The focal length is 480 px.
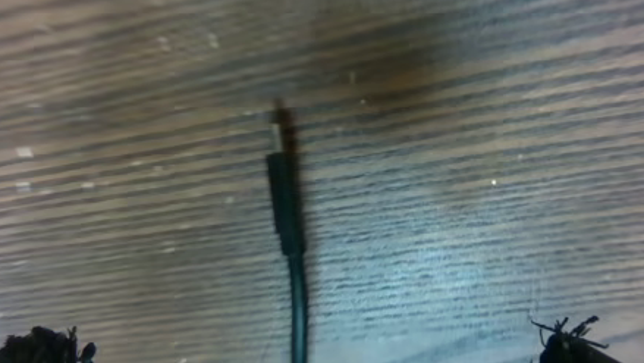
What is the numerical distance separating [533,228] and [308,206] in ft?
0.20

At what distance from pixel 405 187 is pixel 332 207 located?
0.02 meters

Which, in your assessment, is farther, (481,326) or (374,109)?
(481,326)

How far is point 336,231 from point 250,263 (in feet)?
0.09

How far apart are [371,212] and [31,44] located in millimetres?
102

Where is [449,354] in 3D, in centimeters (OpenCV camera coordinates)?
(3.9, 5.4, 14.8)

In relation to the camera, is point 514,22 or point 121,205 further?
point 121,205

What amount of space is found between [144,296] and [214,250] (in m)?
0.03

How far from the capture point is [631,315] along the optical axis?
13.9 centimetres

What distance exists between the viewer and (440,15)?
0.375 ft

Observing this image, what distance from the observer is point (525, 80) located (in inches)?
4.65

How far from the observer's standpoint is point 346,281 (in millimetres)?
142

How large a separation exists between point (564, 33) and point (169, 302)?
13.3cm

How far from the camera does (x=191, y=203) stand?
13.7cm

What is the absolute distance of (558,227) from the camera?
13.1cm

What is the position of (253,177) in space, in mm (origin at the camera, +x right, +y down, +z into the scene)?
(-19, -1, 132)

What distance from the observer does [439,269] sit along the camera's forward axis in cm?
13.8

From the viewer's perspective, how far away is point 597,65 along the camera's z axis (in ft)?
0.38

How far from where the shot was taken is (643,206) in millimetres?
127

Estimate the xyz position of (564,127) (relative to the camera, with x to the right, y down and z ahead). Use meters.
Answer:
(0.061, -0.014, 0.121)

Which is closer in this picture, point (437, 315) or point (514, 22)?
point (514, 22)
